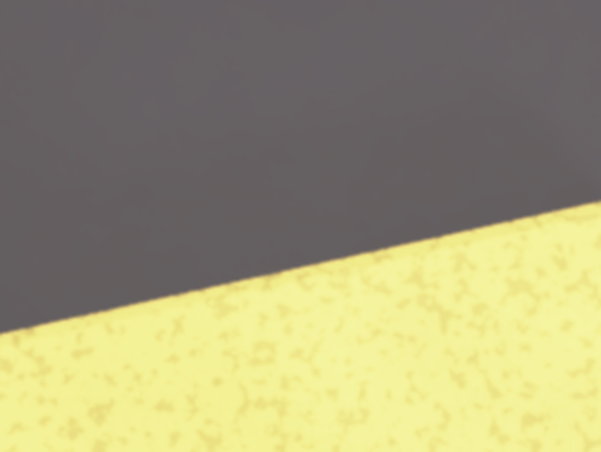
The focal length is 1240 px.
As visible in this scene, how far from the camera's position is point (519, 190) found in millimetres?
206

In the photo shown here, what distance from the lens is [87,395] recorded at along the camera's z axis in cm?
16.3

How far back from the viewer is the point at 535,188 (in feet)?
0.678

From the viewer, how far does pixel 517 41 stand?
0.214 meters

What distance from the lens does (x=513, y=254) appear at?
0.560ft

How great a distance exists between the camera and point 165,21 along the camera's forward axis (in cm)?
21.2
